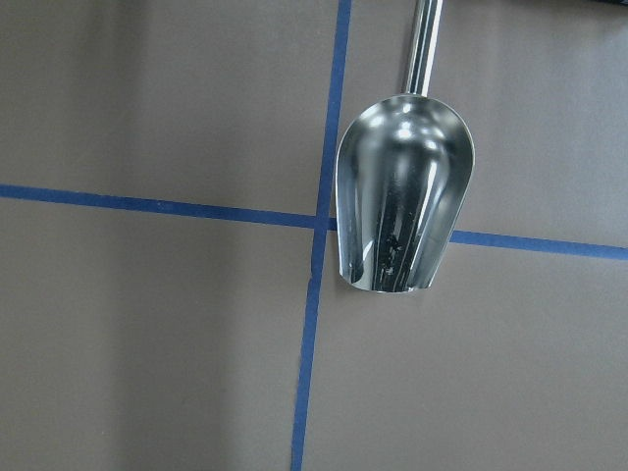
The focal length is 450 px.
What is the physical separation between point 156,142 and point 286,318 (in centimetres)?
16.7

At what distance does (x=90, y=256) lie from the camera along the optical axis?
13.57 inches

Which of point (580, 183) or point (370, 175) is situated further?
point (580, 183)

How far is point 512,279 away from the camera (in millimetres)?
359

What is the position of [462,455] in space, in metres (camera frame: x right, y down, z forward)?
(0.117, 0.177, 0.361)

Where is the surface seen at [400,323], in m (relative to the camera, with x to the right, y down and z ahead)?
(0.067, 0.070, 0.356)

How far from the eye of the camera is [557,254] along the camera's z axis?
0.360 metres

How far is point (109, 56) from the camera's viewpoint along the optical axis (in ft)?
1.121

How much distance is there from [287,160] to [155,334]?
0.550 feet

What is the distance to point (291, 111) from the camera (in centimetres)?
34.9

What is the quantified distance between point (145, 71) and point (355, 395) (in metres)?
0.297

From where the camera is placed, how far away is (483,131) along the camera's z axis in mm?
354

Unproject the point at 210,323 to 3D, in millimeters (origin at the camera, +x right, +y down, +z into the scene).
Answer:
(-81, 69, 350)

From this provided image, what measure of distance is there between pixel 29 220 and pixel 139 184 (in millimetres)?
86

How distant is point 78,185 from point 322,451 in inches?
10.93

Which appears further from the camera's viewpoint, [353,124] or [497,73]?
[497,73]

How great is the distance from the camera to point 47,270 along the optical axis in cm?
34.3

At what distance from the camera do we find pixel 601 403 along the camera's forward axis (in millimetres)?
365

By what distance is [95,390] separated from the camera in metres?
0.347

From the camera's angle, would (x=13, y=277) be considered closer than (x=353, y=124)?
No

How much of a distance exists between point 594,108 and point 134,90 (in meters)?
0.357
